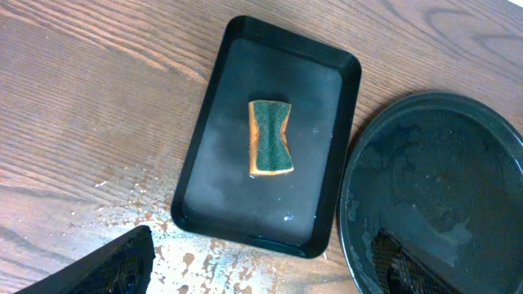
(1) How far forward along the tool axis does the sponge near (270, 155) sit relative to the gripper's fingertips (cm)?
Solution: 21.4 centimetres
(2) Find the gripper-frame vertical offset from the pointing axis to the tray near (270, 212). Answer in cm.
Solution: down by 15.4 centimetres
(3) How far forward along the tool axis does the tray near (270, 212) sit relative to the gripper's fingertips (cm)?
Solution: 20.0 centimetres
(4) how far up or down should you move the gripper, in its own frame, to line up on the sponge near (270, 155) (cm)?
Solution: down by 7.8 centimetres
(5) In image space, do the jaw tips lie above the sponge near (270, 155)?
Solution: no
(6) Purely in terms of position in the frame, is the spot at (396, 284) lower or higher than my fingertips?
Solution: lower
